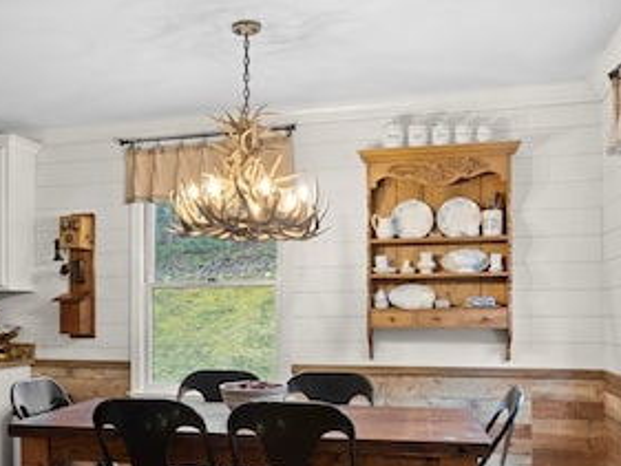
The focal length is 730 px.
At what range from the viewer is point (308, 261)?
4470 mm

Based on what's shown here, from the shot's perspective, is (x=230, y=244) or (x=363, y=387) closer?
(x=363, y=387)

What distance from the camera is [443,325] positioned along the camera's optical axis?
13.7 feet

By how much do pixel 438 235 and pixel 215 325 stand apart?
1.47 metres

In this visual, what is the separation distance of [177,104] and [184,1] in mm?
1479

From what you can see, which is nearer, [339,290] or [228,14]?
[228,14]

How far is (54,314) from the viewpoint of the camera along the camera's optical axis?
4800 mm

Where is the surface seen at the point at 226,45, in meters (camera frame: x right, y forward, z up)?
(-0.40, 3.49, 0.86)

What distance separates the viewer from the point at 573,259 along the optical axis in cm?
422

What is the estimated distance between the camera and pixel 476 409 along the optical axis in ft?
13.8

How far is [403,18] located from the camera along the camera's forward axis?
327 centimetres

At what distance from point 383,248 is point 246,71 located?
1.31 metres

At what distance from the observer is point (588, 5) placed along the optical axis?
325 cm

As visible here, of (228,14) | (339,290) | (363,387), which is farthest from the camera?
(339,290)

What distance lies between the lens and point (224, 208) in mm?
2969

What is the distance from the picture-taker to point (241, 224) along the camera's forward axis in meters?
3.01

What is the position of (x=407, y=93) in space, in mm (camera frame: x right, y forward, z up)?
(534, 4357, 775)

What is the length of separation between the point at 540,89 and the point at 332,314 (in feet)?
5.56

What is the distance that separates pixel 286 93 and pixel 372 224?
2.92ft

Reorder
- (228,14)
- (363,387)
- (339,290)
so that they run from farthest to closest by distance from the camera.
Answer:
1. (339,290)
2. (363,387)
3. (228,14)

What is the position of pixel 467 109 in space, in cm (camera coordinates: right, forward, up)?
(87, 439, 69)

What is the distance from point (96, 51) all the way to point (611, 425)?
128 inches

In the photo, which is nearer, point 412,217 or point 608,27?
point 608,27
